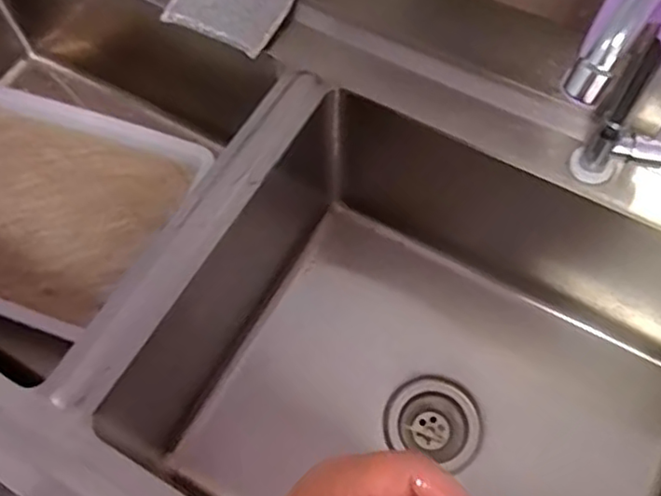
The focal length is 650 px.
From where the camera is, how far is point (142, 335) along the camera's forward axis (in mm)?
567

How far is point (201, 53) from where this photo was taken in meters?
1.112

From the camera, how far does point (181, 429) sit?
29.60 inches

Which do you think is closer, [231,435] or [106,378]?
[106,378]

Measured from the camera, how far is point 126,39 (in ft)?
3.415

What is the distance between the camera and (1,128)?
86.1cm

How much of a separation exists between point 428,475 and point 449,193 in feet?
1.999

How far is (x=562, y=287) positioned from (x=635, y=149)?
25.6cm

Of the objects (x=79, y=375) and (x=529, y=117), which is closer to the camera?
(x=79, y=375)

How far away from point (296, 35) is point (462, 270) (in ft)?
1.251

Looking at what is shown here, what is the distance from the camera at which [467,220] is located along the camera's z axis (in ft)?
2.830

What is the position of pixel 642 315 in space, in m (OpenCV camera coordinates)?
(0.359, 0.078, 0.747)

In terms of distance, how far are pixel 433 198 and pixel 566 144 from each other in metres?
0.246

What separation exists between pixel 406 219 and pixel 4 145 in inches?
21.22

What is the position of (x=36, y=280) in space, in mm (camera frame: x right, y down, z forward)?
(-349, 38, 771)

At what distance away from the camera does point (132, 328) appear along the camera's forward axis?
1.856 ft

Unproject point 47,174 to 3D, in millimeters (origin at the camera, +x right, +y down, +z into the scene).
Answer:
(-355, -92, 813)

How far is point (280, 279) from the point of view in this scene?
2.728 feet

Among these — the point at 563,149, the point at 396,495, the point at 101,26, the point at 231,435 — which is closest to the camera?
the point at 396,495

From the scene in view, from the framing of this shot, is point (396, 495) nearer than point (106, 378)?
Yes

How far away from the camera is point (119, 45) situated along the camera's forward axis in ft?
3.432

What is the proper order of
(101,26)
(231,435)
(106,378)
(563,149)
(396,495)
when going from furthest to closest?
(101,26) → (231,435) → (563,149) → (106,378) → (396,495)

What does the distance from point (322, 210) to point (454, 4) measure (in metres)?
0.303
